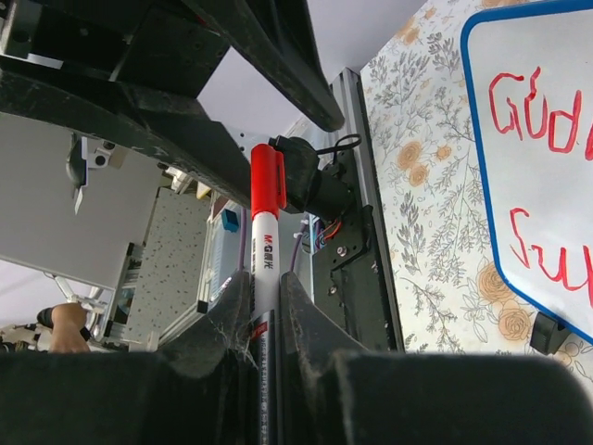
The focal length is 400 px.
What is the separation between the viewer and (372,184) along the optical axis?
0.592 metres

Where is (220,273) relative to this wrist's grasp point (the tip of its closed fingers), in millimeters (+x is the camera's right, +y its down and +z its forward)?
(-164, 97, 767)

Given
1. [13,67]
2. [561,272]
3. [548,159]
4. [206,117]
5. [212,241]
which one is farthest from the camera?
[212,241]

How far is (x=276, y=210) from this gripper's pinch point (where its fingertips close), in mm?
27

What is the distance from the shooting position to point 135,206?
8.112 ft

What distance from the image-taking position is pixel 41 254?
206.3cm

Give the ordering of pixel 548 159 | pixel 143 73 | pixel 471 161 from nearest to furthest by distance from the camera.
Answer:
1. pixel 143 73
2. pixel 548 159
3. pixel 471 161

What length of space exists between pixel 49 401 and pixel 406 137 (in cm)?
56.0

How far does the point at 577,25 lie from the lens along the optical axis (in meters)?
0.188

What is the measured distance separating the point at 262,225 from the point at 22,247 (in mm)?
2365

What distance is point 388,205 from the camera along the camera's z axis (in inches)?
20.75

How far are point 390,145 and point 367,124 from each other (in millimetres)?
102

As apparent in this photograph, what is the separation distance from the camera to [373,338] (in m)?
0.463

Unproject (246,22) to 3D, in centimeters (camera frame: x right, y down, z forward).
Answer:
(-1.8, -7.0, 14.0)

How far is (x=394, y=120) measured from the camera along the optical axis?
1.915 ft

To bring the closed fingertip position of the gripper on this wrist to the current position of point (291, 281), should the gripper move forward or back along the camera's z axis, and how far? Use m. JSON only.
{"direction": "back", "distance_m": 0.025}

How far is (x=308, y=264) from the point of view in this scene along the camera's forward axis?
0.630 meters

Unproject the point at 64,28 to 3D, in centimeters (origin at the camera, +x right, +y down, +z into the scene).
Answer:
(-9.5, -8.0, 15.8)

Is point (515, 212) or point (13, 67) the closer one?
point (13, 67)

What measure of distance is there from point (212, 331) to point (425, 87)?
54.5 centimetres

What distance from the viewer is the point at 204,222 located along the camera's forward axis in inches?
101.50

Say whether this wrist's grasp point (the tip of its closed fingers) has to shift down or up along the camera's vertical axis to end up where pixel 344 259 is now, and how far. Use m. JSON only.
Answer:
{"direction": "down", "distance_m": 0.030}

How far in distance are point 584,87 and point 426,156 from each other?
12.10 inches

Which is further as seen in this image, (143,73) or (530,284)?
(530,284)

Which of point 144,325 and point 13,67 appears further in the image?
point 144,325

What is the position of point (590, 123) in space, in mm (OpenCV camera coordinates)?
(142, -48, 204)
